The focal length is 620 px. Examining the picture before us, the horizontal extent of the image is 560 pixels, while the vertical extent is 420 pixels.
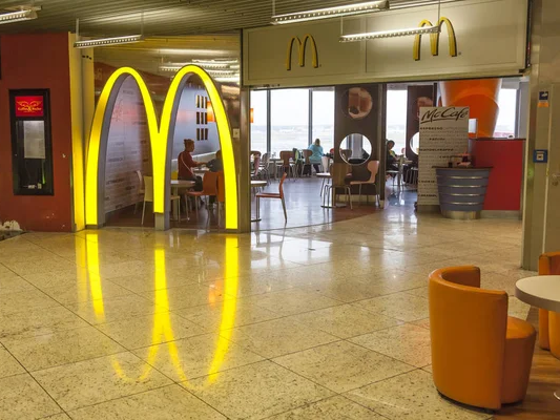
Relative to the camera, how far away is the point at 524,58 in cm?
683

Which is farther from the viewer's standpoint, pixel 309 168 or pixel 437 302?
pixel 309 168

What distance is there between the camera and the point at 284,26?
860 centimetres

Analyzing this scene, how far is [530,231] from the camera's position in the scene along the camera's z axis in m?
6.81

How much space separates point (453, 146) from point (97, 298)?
7.87 m

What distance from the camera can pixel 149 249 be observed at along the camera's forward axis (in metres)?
8.02

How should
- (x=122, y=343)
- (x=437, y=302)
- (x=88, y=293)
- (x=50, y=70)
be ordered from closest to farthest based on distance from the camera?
1. (x=437, y=302)
2. (x=122, y=343)
3. (x=88, y=293)
4. (x=50, y=70)

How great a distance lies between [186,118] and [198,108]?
0.77 meters

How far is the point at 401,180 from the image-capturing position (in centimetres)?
1877

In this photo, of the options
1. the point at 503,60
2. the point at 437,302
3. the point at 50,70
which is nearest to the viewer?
the point at 437,302

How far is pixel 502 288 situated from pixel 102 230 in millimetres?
6024

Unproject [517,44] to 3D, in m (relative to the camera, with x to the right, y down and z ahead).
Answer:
(2.61, -1.82, 6.87)

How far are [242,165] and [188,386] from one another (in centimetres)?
577

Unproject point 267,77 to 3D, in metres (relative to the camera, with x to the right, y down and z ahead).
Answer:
(-0.18, -1.89, 8.84)

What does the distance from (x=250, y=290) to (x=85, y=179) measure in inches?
186

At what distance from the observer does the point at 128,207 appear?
38.4ft

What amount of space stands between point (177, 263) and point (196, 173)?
16.4 feet

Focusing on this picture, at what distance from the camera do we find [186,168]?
1114cm

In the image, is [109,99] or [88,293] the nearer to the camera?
[88,293]

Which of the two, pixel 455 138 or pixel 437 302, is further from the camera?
pixel 455 138

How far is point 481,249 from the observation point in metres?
8.14

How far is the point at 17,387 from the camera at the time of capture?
3.69 metres

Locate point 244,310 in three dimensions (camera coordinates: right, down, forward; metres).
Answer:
(-0.31, 0.86, 5.32)
